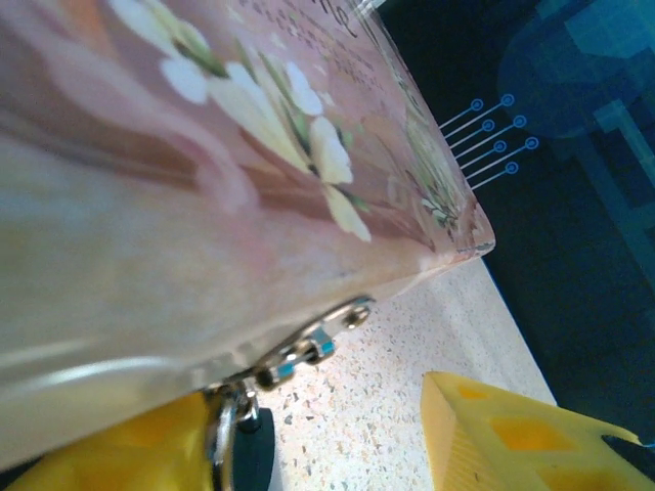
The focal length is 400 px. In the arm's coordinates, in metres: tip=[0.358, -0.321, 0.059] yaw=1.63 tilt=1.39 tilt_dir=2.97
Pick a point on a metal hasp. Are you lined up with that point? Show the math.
Metal hasp: at (232, 404)
Where the gripper would land if lowered straight down: (203, 438)
Error right in the picture: about -0.018 m, ignoring height (the point only appears right of the landing spot because of the viewpoint)
Error up in the picture: about -0.007 m, ignoring height (the point only appears above the landing spot because of the viewpoint)
Picture right, in the arm's axes = (cos(yaw), sin(yaw)) = (cos(1.63), sin(1.63)) = (-0.059, 0.998)
Picture up, in the arm's axes = (-sin(yaw), cos(yaw)) = (-0.998, -0.059)
Move = error right * picture right + error up * picture up = -0.018 * (-0.059, 0.998) + (-0.007) * (-0.998, -0.059) = (0.008, -0.018) m
New position = tip + move = (0.358, -0.321) + (0.008, -0.018) = (0.366, -0.339) m
Length of the move = sqrt(0.008^2 + (-0.018)^2) = 0.01970 m
Lined up (within 0.02 m)? 0.01970 < 0.02, so yes
